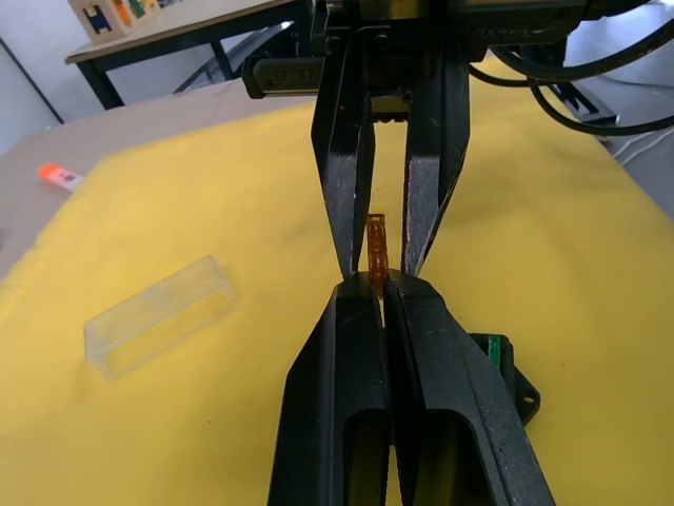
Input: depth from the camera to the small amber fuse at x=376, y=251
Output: 9.5 cm
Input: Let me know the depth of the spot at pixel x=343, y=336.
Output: 7.0 cm
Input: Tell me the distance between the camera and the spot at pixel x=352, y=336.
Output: 7.0 cm
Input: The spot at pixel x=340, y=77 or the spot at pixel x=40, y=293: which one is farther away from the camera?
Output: the spot at pixel x=40, y=293
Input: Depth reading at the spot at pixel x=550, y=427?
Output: 16.7 cm
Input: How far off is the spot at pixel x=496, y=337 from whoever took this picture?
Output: 15.9 cm
